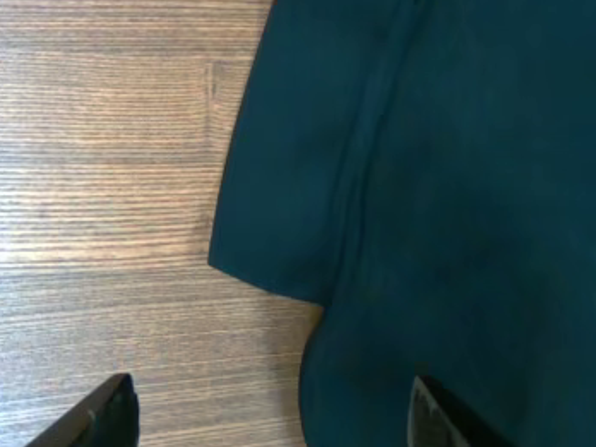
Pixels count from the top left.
Is the fabric near x=526, y=166 on the gripper's right or left side?
Right

Is the fabric near x=526, y=166 beyond where the jaws end up after a 45 cm advance along their pointing direction?
No

